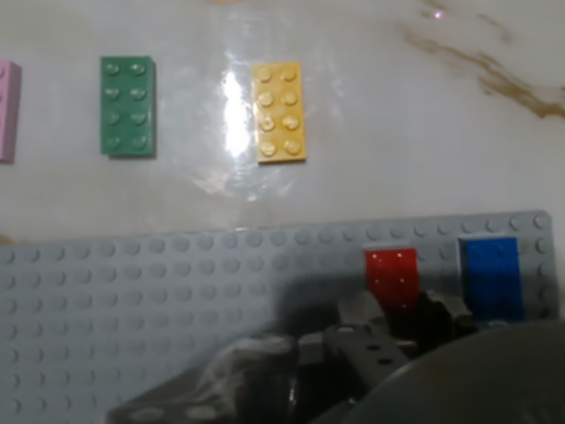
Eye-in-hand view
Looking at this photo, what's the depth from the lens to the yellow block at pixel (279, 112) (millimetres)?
around 217 mm
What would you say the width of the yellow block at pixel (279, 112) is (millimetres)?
around 16 mm
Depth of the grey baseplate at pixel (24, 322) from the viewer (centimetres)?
around 21.3 cm
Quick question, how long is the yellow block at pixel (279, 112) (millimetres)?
around 32 mm
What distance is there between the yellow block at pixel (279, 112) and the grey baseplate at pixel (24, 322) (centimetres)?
around 10.6 cm
